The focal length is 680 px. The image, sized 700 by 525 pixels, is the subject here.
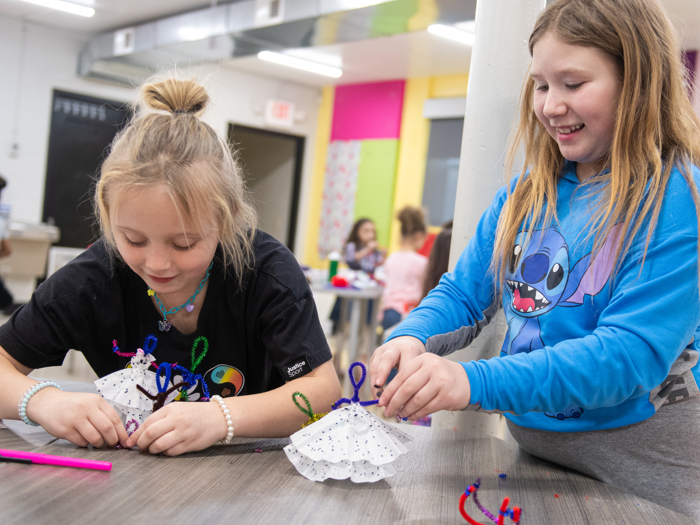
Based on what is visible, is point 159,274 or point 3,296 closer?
point 159,274

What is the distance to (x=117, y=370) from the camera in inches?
47.9

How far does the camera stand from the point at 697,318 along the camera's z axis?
2.73ft

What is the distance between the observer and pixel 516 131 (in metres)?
1.16

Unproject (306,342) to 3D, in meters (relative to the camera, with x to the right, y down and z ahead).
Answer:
(-0.07, 0.12, 1.06)

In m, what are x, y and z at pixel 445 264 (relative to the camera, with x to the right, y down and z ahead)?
(0.42, 0.01, 2.98)

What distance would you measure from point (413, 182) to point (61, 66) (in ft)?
13.0

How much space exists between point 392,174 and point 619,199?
693 centimetres

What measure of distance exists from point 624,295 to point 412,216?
4.43m

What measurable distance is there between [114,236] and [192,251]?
15cm

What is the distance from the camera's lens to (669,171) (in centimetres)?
89

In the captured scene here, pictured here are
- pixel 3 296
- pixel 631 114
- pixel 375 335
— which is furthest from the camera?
pixel 375 335

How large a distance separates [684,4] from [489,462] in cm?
453

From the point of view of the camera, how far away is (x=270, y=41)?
581 centimetres

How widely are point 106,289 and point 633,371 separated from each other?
2.65 feet

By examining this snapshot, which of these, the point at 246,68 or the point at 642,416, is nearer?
the point at 642,416

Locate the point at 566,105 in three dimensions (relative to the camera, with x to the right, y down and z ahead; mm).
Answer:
(298, -216, 930)

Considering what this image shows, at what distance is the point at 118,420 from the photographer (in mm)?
925

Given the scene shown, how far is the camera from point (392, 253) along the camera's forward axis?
717 cm

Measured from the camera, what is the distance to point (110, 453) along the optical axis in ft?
2.92

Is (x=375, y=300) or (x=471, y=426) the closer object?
(x=471, y=426)

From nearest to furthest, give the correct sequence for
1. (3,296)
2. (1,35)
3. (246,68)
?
1. (3,296)
2. (1,35)
3. (246,68)

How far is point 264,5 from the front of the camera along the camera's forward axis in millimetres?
5424
